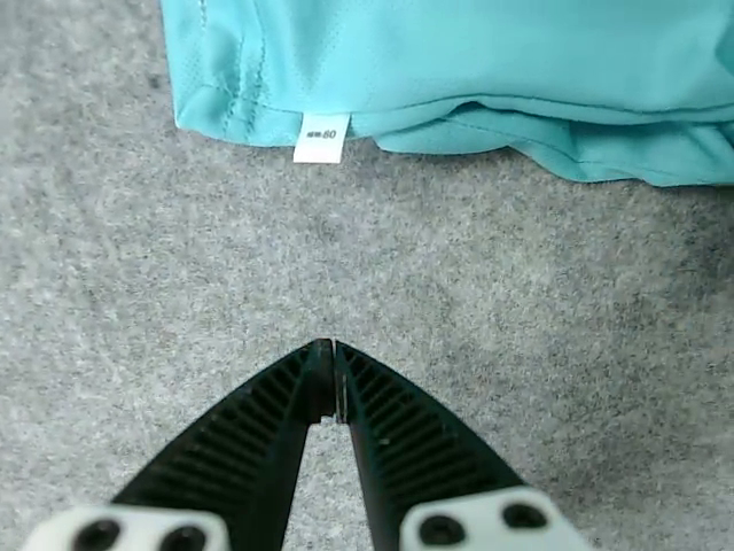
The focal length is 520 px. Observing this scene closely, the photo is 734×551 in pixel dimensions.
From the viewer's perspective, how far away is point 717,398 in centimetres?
19.9

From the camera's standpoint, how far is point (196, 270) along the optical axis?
0.189 m

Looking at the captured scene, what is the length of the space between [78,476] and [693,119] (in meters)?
0.263

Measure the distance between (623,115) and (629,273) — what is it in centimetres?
5.8

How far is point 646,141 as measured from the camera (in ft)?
0.537

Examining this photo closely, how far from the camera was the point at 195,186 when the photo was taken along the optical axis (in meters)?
0.178

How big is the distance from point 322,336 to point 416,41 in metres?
0.106

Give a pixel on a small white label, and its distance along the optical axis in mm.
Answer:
[322,137], 157 mm

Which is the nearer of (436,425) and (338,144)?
(436,425)

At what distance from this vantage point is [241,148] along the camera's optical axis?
0.174m

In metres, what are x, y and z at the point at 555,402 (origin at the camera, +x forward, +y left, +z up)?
(0.202, -0.078, -0.051)

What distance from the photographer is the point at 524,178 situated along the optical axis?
0.573ft

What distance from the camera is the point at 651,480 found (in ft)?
0.697

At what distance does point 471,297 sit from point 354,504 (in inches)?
4.10

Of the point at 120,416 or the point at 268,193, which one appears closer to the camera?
the point at 268,193

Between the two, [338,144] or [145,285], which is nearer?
[338,144]

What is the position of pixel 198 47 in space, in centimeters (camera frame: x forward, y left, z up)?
(15.4, 4.6, 6.5)

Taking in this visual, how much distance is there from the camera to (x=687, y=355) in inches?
7.63
